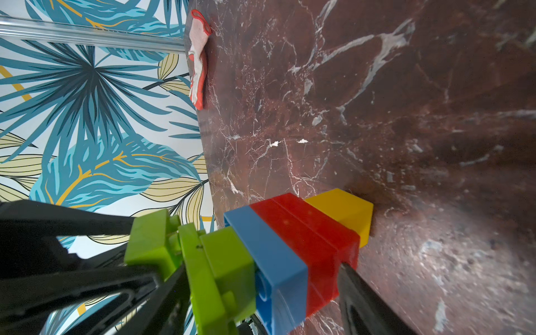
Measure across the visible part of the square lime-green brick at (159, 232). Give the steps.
Physical size ≈ 3.1 cm
Endpoints: (151, 264), (165, 209)
Size in the image = sqrt((165 - 151)^2 + (264 - 209)^2) = 57 px
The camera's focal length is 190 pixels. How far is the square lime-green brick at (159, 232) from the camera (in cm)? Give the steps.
Distance from the camera = focal length * physical size / size in the image = 190 * 3.1 / 57 = 10.3 cm
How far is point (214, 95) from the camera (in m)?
0.42
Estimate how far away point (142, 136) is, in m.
0.60
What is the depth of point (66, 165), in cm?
50.8
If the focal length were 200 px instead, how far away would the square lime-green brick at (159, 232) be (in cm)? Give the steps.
Distance from the camera = focal length * physical size / size in the image = 200 * 3.1 / 57 = 10.9 cm
